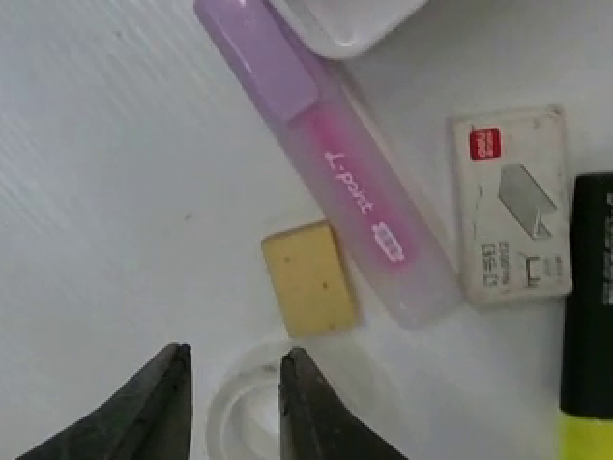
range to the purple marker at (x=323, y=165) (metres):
0.22
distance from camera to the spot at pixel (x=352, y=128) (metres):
0.22
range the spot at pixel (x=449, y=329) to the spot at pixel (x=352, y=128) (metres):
0.07
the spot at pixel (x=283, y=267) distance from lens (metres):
0.23
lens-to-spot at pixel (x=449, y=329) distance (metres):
0.24
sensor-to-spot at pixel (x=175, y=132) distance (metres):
0.24
